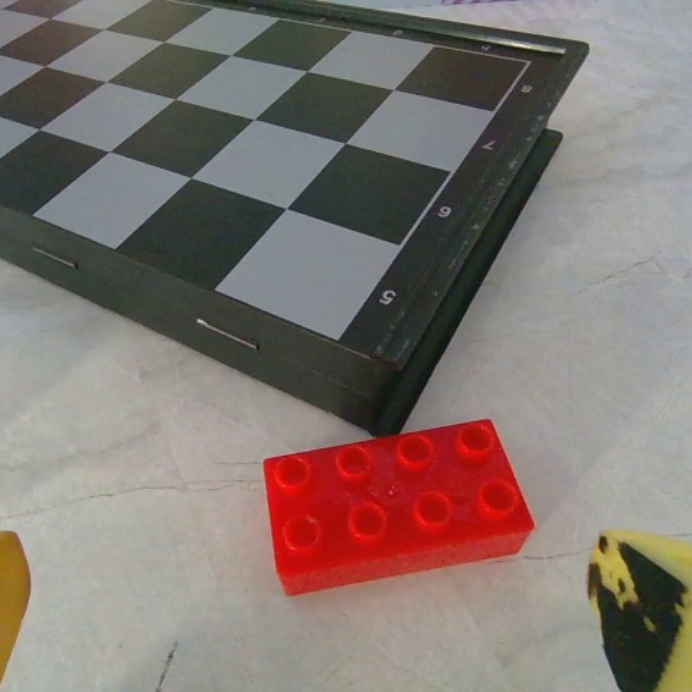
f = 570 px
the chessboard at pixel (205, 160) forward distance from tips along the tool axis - 0.15 metres.
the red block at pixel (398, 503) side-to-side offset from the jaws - 0.02 metres to the right.
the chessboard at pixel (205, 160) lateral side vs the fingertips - Left.
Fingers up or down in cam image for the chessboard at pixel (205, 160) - Up.
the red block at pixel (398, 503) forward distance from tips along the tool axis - 0.04 metres.
